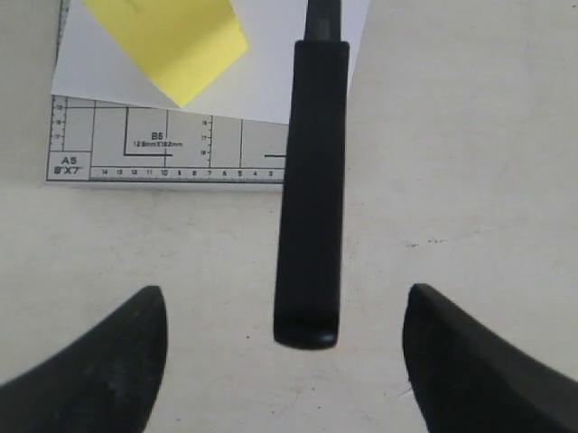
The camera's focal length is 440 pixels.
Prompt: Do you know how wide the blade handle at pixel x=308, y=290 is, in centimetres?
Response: 1.8 centimetres or so.

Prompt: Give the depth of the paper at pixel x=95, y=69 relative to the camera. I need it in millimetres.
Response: It's about 309 millimetres away.

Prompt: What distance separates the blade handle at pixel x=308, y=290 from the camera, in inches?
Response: Depth: 4.8 inches.

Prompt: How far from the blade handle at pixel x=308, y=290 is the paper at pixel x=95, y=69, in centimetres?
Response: Around 25.9 centimetres, point to point.

